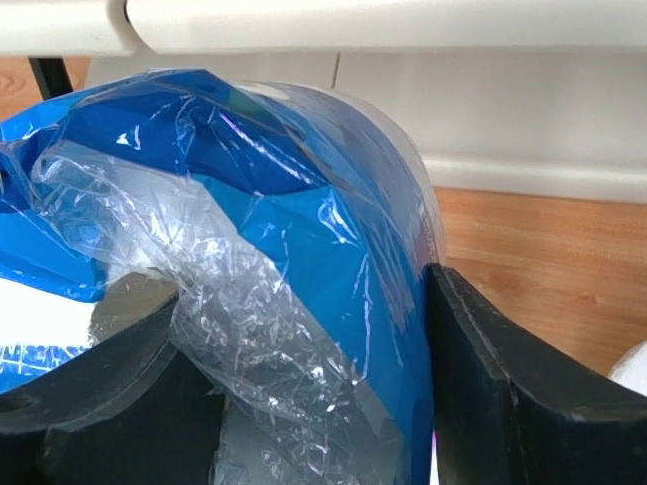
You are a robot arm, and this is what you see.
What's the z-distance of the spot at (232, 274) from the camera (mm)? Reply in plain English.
From the viewpoint of this photo, the spot at (232, 274) is 109 mm away.

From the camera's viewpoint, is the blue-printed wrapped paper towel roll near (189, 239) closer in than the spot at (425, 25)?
yes

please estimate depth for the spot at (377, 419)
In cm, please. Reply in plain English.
Relative to the camera, the spot at (377, 419) sits at a depth of 10.9 cm.

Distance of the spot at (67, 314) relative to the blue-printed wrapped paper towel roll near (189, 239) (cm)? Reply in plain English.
As the crow flies, the blue-printed wrapped paper towel roll near (189, 239) to the spot at (67, 314) is 3.9 cm.

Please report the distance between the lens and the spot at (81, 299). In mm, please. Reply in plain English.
The spot at (81, 299) is at a depth of 130 mm.

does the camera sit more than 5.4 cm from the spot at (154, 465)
yes

